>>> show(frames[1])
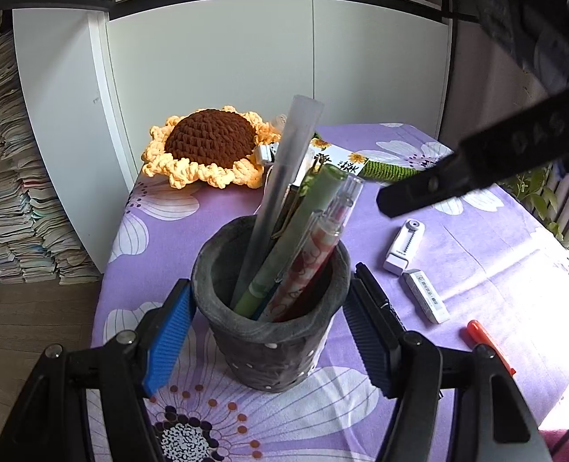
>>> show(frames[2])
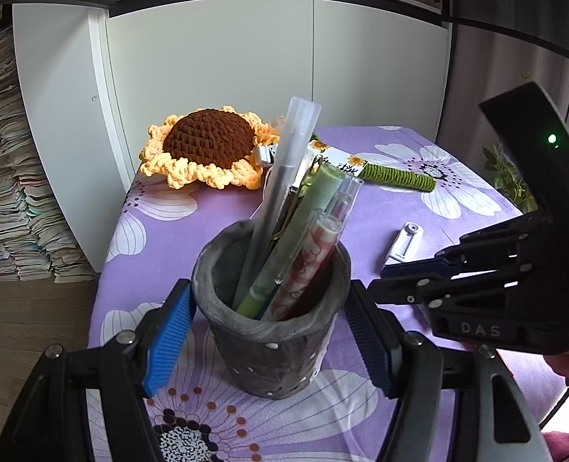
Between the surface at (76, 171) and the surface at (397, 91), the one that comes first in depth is the surface at (76, 171).
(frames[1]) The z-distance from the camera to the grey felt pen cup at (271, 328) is 0.096 metres.
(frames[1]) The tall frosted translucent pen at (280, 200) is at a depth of 0.109 metres.
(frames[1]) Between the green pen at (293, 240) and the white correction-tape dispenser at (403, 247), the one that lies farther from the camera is the white correction-tape dispenser.
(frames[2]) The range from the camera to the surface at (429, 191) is 0.349 metres.
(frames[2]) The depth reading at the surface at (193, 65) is 0.532 metres.
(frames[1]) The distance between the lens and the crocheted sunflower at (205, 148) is 0.314 metres.
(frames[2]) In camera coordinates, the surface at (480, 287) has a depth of 0.103 metres.
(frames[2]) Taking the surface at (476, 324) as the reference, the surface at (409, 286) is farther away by 0.065 metres.
